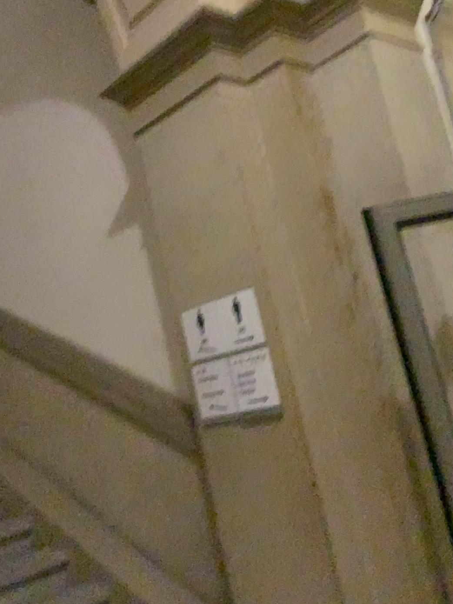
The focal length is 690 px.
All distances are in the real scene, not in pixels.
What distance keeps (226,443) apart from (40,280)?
2021mm

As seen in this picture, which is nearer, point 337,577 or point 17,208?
point 337,577

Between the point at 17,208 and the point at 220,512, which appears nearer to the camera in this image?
the point at 220,512

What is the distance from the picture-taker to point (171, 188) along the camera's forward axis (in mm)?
2761

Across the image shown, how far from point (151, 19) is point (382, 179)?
119 cm

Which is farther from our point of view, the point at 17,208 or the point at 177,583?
the point at 17,208

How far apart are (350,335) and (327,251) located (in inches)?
12.0

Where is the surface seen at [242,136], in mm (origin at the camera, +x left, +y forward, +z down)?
(-59, 2481, -598)

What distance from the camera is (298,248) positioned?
2472mm

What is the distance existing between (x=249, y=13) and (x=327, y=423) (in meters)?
1.52

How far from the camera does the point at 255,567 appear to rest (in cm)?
264

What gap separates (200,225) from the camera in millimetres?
2661

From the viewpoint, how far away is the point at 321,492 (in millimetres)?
2419

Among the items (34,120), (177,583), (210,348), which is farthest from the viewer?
(34,120)

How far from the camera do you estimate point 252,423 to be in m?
2.56

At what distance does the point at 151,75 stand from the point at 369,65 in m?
0.88

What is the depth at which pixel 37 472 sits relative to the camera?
4.00m

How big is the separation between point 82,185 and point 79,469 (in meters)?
1.54

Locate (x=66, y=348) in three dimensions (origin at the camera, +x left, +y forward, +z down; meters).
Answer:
(0.87, 3.81, 0.25)

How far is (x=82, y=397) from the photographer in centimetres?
377

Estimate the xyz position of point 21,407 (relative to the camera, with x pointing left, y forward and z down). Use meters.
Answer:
(1.24, 4.25, 0.63)

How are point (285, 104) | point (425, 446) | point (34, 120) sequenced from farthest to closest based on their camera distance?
point (34, 120), point (285, 104), point (425, 446)

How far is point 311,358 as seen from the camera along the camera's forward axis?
244cm
